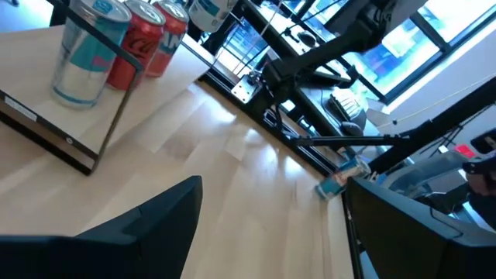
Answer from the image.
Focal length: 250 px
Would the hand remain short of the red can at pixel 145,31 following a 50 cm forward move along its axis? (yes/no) No.
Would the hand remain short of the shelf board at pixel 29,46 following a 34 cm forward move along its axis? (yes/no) No.
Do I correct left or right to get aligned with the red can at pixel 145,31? That's left.
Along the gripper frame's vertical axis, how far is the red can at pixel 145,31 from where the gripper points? The up/down offset of the red can at pixel 145,31 from the tool axis, in the tool frame, is 8.0 cm up.
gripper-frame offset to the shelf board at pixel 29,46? You'd move 30.3 cm left, 6.2 cm up and 25.4 cm forward.
